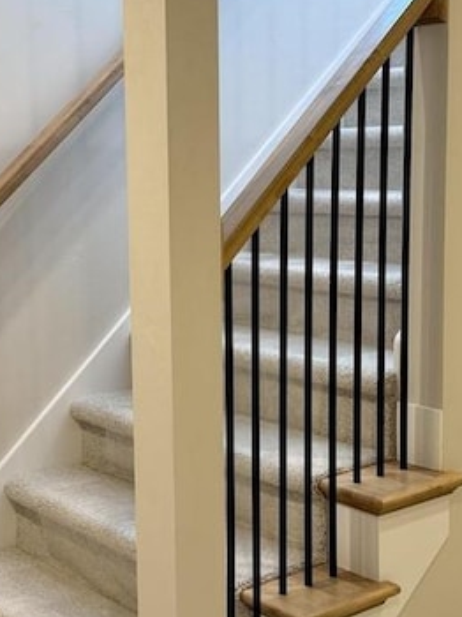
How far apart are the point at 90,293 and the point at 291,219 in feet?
2.24

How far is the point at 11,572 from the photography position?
2.69 meters

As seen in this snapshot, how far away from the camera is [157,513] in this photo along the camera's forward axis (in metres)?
1.88

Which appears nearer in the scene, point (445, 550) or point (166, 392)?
point (166, 392)

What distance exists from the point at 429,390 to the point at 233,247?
0.68 meters

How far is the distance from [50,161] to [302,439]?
101 centimetres

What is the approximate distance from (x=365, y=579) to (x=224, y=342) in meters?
0.60

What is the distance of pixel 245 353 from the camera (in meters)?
2.75

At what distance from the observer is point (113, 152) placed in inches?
117

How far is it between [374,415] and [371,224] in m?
0.87

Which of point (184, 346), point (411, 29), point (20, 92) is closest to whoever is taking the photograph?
point (184, 346)

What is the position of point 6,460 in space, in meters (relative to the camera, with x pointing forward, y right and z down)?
(2.82, -0.61, 0.41)

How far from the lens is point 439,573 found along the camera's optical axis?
2.35m

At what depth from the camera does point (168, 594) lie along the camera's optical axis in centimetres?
188

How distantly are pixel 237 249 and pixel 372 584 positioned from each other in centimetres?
79

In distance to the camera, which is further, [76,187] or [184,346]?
[76,187]

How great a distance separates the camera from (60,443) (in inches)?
116

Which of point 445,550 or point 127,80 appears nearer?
point 127,80

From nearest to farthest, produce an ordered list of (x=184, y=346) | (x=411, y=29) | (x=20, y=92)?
1. (x=184, y=346)
2. (x=411, y=29)
3. (x=20, y=92)

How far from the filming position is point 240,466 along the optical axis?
242 centimetres

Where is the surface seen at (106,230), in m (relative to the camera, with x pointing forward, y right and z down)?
(2.98, -0.35, -0.22)

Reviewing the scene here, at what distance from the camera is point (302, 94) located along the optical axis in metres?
3.59

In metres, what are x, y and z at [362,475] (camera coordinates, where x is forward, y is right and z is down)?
(2.32, 0.28, 0.36)
